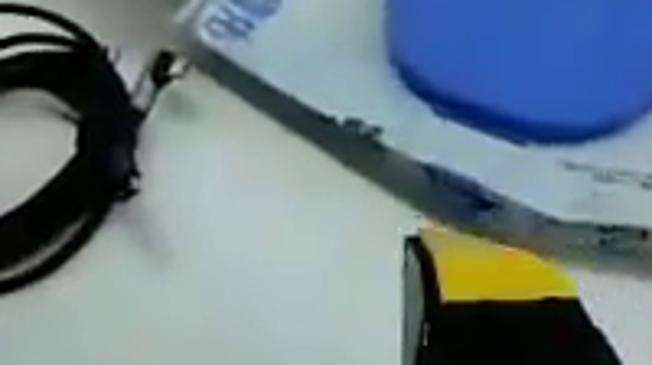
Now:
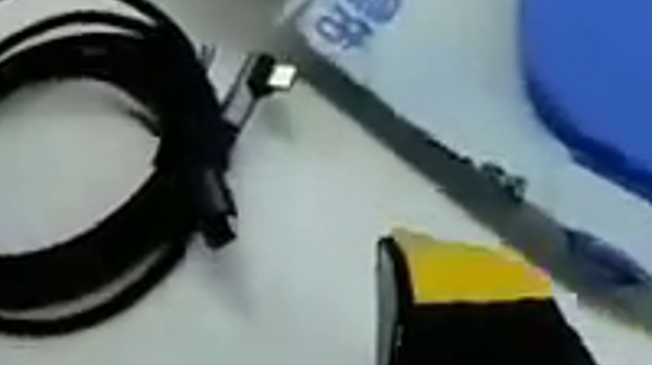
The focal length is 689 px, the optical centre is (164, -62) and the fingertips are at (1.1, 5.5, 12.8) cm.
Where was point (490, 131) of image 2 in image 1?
[360, 96]
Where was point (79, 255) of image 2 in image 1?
[8, 228]
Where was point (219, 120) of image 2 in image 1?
[127, 107]
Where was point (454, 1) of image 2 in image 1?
out of view
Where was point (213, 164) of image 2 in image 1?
[123, 143]
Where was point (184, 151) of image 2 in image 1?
[98, 135]
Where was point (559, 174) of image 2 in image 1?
[419, 124]
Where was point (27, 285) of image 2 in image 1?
out of view
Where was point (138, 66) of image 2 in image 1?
[63, 74]
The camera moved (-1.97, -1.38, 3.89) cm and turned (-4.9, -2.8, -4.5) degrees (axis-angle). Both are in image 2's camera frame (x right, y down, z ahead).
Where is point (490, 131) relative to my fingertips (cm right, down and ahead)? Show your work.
Same point in image 1: (360, 96)
Lens distortion: too large to triangulate
Depth by eye: about 15.6 cm
Right of the camera: about 8.3 cm
Down from the camera: about 4.9 cm
From the fingertips = (right, down, depth) - fingertips = (8.3, 4.9, 15.6) - (1.1, 5.5, 12.8) = (7.2, -0.6, 2.8) cm
If I closed now, would that point be between the fingertips? no
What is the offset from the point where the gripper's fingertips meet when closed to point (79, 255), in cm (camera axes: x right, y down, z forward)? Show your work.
Same point in image 1: (8, 228)
Lens distortion: significant, but it mostly cancels in the depth
With the camera's turn undone = (8, 228) rotated by (4.9, 2.8, 4.5) degrees = (28, 147)
Disparity in y = 147 - 255 = -108 px
Pixels from centre = 147 - (-62) = 209 px
Depth = (focal length * move down - pixels from centre * move ahead) / disparity = (689 * (-1.38) - 209 * 3.89) / (-108) = (-950.82 - 813.01) / (-108) = -1763.83 / (-108) = 16.3 cm
Right of the camera: about -2.2 cm
Down from the camera: about 8.2 cm
From the fingertips = (right, down, depth) - fingertips = (-2.2, 8.2, 16.3) - (1.1, 5.5, 12.8) = (-3.3, 2.7, 3.5) cm
If I closed now, would that point be between the fingertips? no
